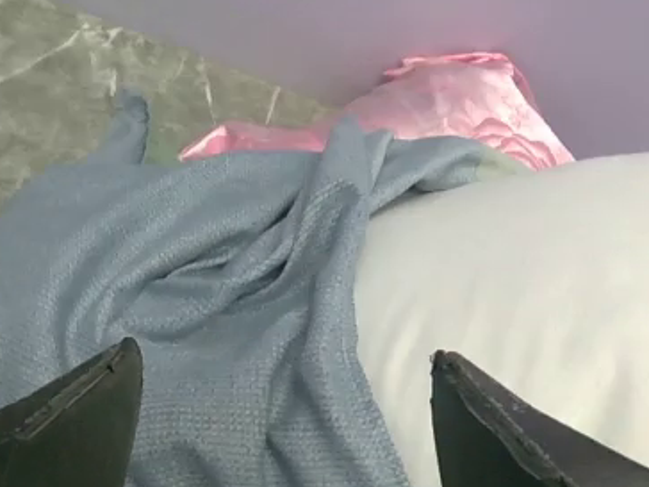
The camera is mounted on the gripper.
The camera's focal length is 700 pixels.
From fingertips to the cloth @ 250,282, what's the distance? Reply in plain English.

The distance from the fingertips to the cloth @ 250,282 is 15 centimetres.

